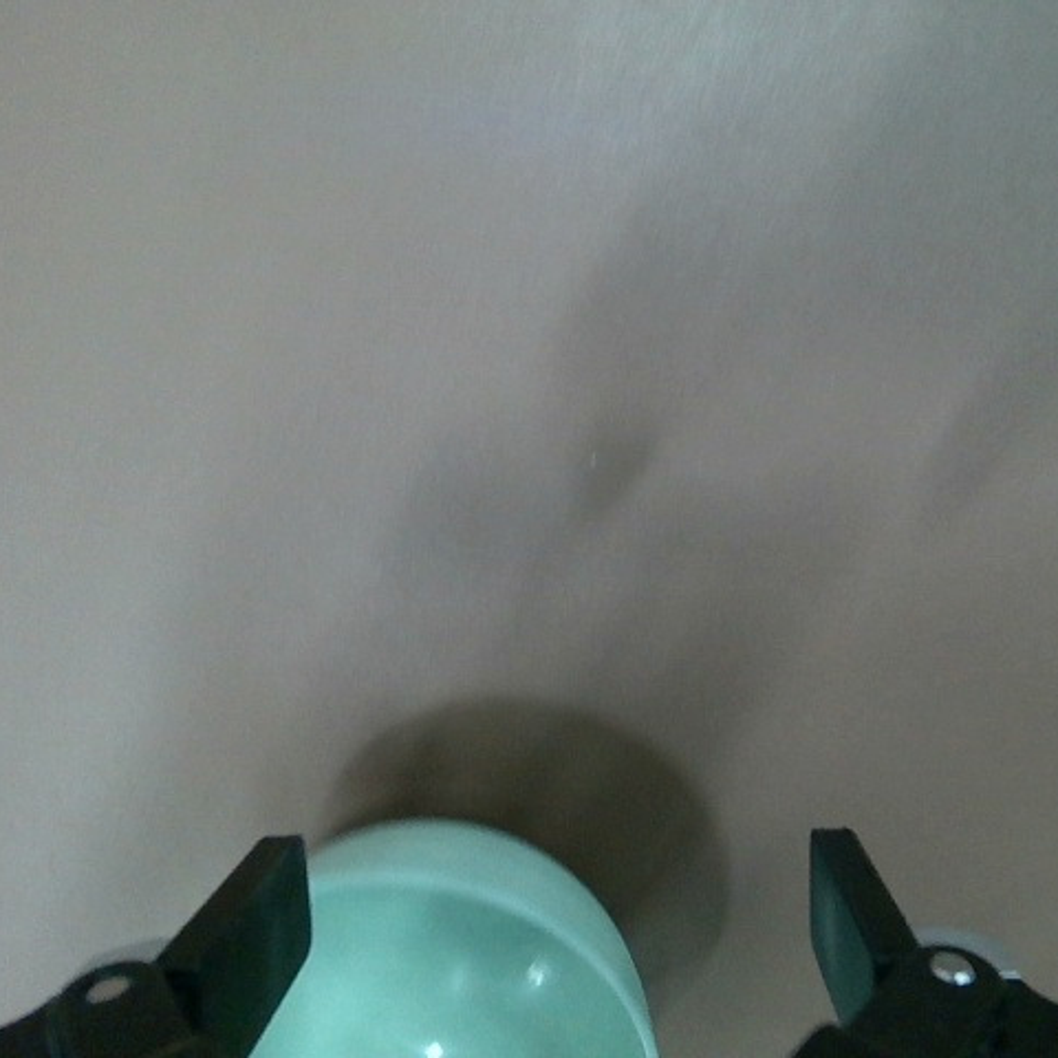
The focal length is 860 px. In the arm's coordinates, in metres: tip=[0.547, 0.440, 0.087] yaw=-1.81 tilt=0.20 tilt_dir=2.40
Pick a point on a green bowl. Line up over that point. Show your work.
Green bowl: at (461, 959)
Spot straight below the gripper: (610, 647)
Offset right in the picture ≈ -0.040 m
Offset up in the picture ≈ -0.083 m
Picture right, in the arm's axes = (cos(yaw), sin(yaw)) = (cos(-1.81), sin(-1.81)) = (-0.237, -0.972)
Picture up, in the arm's axes = (-sin(yaw), cos(yaw)) = (0.972, -0.237)
Move = offset right × picture right + offset up × picture up = -0.040 × (-0.237, -0.972) + (-0.083) × (0.972, -0.237) = (-0.071, 0.059) m
New position = tip + move = (0.547, 0.440) + (-0.071, 0.059) = (0.476, 0.499) m
Length of the move = √((-0.071)² + 0.059²) = 0.092 m
Already lined up (within 0.02 m)? 0.092 ≥ 0.02, so no
